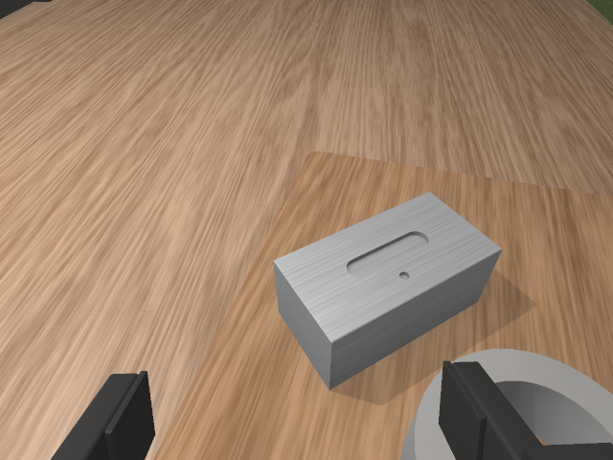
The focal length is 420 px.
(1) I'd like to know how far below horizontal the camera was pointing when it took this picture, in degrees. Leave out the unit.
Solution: 45
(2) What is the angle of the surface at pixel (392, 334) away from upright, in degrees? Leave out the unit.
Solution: 0
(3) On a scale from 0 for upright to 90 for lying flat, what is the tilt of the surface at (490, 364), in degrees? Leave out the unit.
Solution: 90
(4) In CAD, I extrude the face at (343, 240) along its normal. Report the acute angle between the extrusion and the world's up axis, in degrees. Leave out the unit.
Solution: 0
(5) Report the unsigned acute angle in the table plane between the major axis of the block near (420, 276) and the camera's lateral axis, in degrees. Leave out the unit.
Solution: 31
